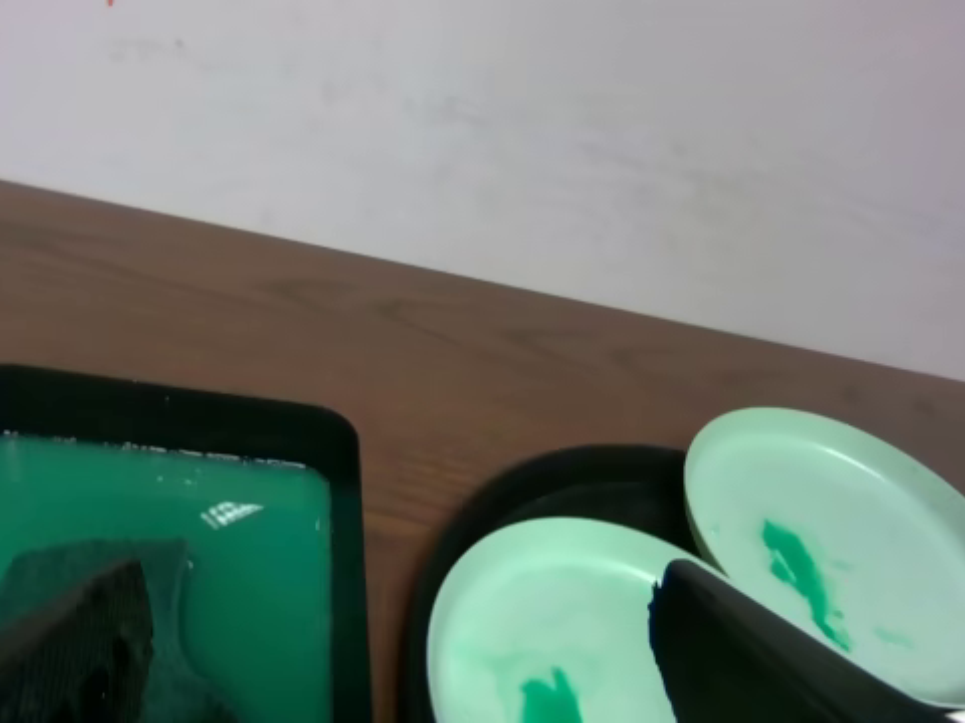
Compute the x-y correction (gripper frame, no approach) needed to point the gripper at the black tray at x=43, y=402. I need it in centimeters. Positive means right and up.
(-17.1, -8.0)

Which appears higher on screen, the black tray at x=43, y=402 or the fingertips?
the black tray at x=43, y=402

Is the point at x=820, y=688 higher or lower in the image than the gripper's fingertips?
lower

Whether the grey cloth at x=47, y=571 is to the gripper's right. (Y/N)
N

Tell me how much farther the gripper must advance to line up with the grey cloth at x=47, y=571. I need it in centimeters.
10.5

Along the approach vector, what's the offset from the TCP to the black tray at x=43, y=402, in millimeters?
198

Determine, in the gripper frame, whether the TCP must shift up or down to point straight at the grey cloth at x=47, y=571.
down

